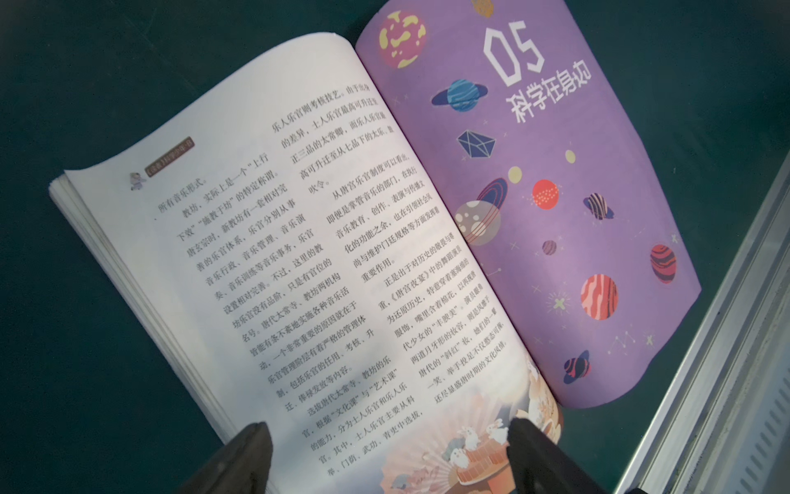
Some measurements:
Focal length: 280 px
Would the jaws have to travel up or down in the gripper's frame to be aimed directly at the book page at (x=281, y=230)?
up

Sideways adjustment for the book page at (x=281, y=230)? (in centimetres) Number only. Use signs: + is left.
5.6

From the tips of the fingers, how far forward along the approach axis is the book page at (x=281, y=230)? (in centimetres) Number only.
6.7

